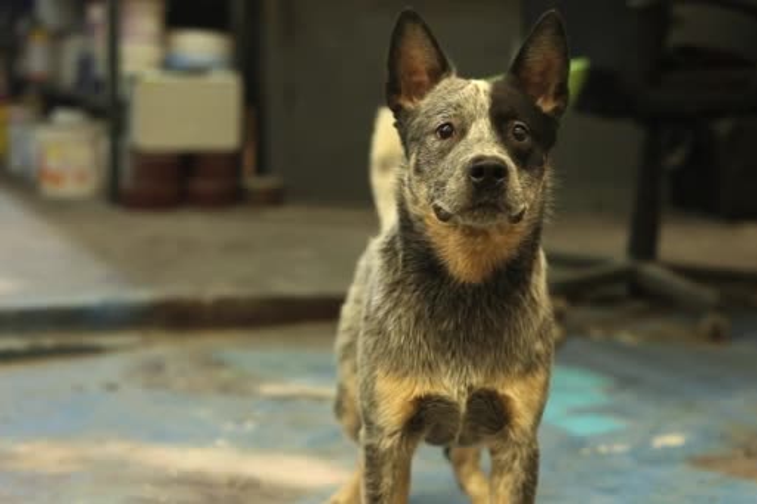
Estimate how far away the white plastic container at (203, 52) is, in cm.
486.3
